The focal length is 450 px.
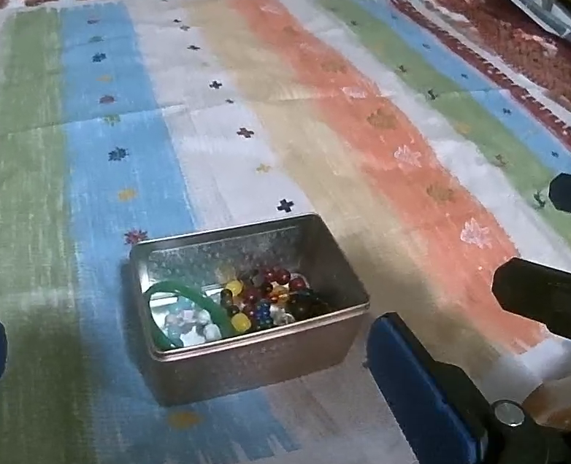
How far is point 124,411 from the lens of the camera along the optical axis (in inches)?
10.42

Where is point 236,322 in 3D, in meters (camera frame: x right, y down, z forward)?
(-0.033, 0.065, 0.318)

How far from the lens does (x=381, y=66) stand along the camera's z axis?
2.232 feet

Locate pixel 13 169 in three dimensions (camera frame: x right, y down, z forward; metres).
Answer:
(-0.274, -0.061, 0.393)

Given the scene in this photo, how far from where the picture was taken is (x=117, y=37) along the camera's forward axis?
61.2cm

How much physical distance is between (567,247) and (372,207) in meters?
0.253

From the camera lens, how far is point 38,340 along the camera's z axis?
28.2 centimetres

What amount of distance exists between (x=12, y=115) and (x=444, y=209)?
51.0cm

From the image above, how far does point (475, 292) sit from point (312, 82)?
0.362 m

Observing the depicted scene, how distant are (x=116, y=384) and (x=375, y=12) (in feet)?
2.830

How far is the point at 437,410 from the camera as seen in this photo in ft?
0.270

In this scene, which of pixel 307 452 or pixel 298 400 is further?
pixel 298 400

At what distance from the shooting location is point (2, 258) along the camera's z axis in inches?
12.61

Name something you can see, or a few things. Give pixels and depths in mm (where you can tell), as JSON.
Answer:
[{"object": "open metal tin", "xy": [255, 374], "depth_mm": 282}, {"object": "green bangle", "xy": [174, 288]}, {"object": "striped cloth", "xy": [31, 152], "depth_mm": 415}]

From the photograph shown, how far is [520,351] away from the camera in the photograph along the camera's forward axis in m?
0.349

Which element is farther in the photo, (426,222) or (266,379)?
(426,222)

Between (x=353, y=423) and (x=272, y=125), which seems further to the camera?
(x=272, y=125)

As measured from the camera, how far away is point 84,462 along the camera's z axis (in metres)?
0.231
